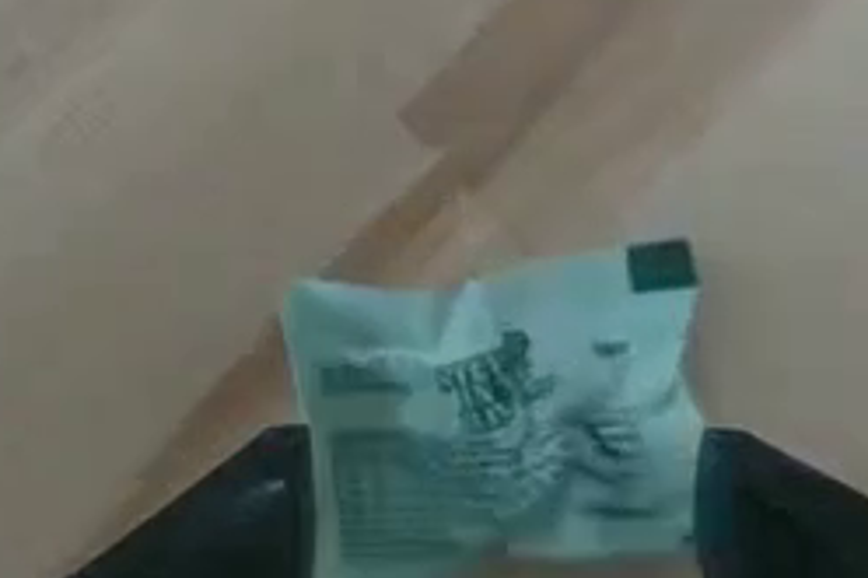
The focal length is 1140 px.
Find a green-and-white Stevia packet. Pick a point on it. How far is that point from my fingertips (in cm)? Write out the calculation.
Where the fingertips would meet: at (510, 478), depth ~ 11.0 cm
Green-and-white Stevia packet: at (502, 411), depth ~ 12.4 cm
Ahead = object depth - fingertip depth = 12.4 - 11.0 = 1.4 cm
Right of the fingertips ~ 0.0 cm
Down from the fingertips ~ -0.5 cm
Total distance = sqrt(ahead**2 + right**2 + down**2) = sqrt(1.4**2 + 0.0**2 + (-0.5)**2) = 1.5 cm
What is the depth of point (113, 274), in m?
0.13
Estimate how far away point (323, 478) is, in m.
0.13
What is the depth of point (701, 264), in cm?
13.0
